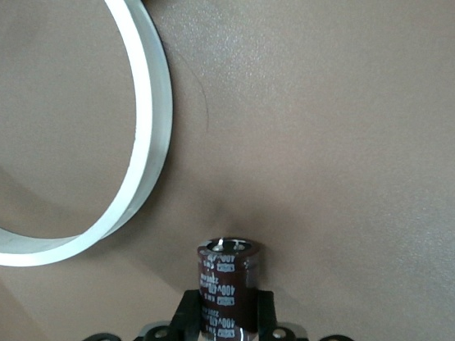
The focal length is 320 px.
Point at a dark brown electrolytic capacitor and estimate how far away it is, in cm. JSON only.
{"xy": [226, 288], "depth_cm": 13.9}
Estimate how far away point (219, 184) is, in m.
0.162
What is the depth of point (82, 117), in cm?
16.5
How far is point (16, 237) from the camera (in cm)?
18.1
